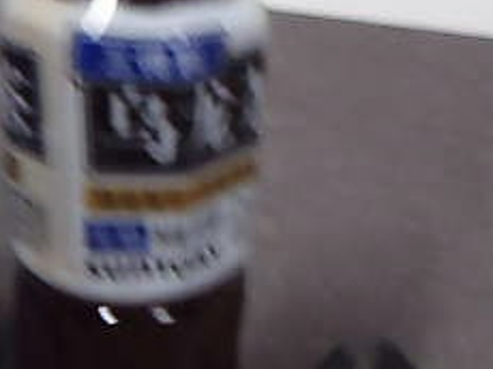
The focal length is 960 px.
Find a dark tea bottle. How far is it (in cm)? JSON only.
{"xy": [131, 192], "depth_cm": 21.6}
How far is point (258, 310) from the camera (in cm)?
39.7
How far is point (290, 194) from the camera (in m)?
0.487
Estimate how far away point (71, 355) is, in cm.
23.8
